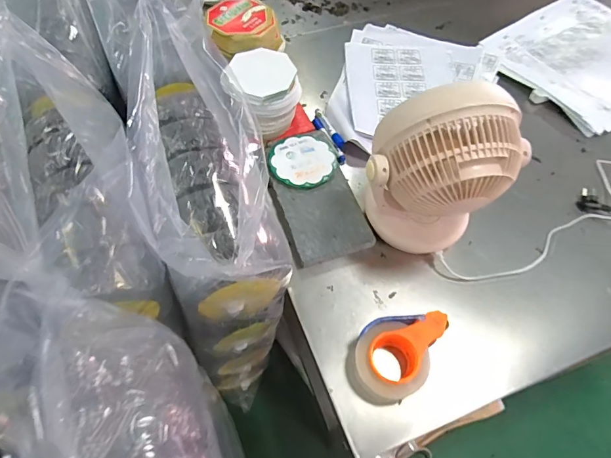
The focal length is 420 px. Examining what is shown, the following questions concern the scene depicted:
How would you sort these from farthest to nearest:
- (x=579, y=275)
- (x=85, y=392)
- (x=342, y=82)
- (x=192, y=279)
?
(x=342, y=82) → (x=579, y=275) → (x=192, y=279) → (x=85, y=392)

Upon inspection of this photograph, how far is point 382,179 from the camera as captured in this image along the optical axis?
664 mm

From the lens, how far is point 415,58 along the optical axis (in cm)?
112.2

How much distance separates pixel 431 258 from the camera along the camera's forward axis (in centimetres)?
82.9

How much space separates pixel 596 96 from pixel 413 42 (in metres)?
0.48

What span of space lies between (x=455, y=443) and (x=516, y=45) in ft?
3.79

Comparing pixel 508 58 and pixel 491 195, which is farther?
pixel 508 58

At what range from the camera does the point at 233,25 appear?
36.97 inches

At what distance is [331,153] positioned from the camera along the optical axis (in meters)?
0.89

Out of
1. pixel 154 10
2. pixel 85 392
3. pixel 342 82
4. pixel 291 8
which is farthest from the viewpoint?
pixel 291 8

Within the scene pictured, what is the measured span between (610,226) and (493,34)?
2.053 feet

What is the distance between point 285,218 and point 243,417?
2.527 feet

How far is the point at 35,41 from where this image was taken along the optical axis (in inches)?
29.63

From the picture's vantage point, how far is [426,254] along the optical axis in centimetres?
82.9

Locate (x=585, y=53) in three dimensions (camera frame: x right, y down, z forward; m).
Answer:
(0.775, -0.486, 1.165)

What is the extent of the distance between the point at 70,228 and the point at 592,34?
1.45m

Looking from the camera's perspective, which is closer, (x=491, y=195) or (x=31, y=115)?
(x=491, y=195)

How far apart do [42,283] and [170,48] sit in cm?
49.4

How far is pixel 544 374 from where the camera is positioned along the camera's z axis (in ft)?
2.38

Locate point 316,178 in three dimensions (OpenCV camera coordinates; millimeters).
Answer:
(23, -104, 862)

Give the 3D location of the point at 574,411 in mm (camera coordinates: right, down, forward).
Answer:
(821, 558, 1286)

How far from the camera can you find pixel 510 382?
72.8 cm
